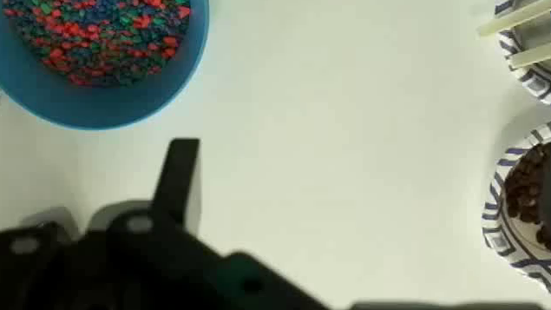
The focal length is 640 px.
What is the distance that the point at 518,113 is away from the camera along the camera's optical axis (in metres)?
0.513

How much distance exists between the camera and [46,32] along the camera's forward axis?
1.581 feet

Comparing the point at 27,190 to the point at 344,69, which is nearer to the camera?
the point at 344,69

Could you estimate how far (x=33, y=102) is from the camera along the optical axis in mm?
470

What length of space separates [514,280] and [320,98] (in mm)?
229

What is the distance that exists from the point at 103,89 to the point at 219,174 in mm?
120

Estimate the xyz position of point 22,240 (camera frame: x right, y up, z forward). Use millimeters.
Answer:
(-42, -14, 107)

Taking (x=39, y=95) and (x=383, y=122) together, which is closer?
(x=39, y=95)

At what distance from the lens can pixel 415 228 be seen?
1.804 ft

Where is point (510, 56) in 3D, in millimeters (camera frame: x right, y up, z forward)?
(175, 74, 479)

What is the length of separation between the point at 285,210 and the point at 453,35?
0.654 ft

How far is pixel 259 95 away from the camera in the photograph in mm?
518

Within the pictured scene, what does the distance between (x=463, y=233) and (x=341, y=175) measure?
4.47 inches

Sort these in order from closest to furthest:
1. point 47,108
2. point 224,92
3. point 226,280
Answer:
point 226,280, point 47,108, point 224,92

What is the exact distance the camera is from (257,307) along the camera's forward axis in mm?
89

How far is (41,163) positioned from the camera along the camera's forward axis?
54.6cm

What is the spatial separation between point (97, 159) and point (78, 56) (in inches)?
3.77

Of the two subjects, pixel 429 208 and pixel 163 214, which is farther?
pixel 429 208

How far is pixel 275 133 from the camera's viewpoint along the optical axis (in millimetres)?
528

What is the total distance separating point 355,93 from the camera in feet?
1.688

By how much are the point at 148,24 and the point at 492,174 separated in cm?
30.2

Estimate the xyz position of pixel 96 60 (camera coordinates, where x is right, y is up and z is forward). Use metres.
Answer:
(-0.142, 0.075, 0.494)

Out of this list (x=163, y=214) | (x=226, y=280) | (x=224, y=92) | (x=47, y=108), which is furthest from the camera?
(x=224, y=92)
